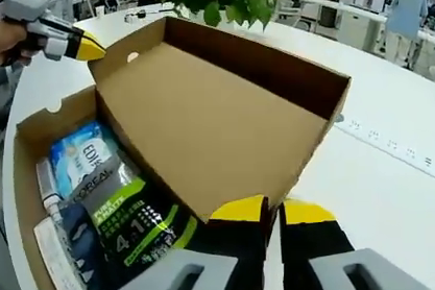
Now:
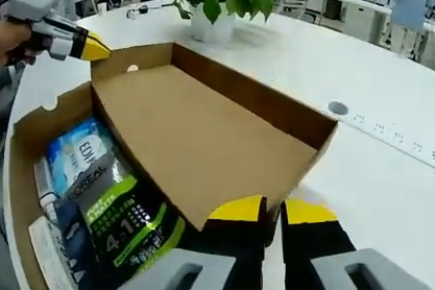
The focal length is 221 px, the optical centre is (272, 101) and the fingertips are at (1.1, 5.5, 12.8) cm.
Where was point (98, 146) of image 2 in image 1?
[103, 149]
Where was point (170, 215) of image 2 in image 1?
[182, 214]
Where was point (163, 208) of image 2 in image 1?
[174, 208]
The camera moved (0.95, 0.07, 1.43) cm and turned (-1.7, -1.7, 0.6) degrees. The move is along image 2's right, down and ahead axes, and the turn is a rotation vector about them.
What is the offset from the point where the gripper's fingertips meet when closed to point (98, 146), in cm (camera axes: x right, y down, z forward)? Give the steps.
Match in image 1: (103, 149)
Lens distortion: too large to triangulate
Depth by eye ~ 21.2 cm
Right of the camera ~ -22.1 cm
Down from the camera ~ 5.8 cm
Offset = (right, down, depth) - fingertips = (-22.1, 5.8, 21.2) - (1.1, 5.5, 12.8) = (-23.2, 0.3, 8.4) cm
Is that point where the fingertips would close? no
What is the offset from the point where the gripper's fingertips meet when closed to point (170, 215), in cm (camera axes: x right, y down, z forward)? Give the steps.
Match in image 1: (182, 214)
Lens distortion: too large to triangulate
Depth by eye ~ 13.1 cm
Right of the camera ~ -7.3 cm
Down from the camera ~ 8.2 cm
Offset = (right, down, depth) - fingertips = (-7.3, 8.2, 13.1) - (1.1, 5.5, 12.8) = (-8.4, 2.7, 0.3) cm
Is that point where the fingertips would close? no
